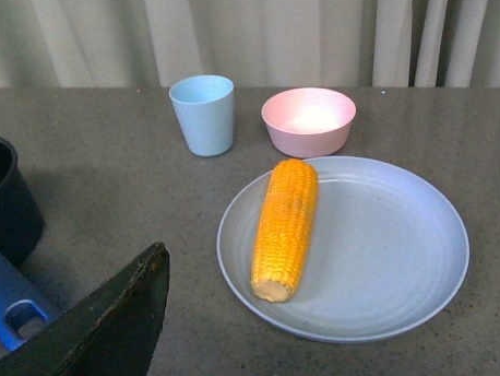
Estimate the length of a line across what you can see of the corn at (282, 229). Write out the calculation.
True span ≈ 4.6 cm
Edge pixels: (259, 225), (310, 235)
Span in the image = √((310 − 259)² + (235 − 225)²) = 52 px
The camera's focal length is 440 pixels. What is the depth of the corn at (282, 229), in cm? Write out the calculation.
Distance from the camera = focal length × true span ÷ span in the image = 440 × 4.6 ÷ 52 = 38.9 cm
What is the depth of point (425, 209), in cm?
43.3
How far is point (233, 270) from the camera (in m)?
0.368
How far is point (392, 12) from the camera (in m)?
0.634
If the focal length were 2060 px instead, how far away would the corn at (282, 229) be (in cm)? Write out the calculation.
Distance from the camera = focal length × true span ÷ span in the image = 2060 × 4.6 ÷ 52 = 182.2 cm
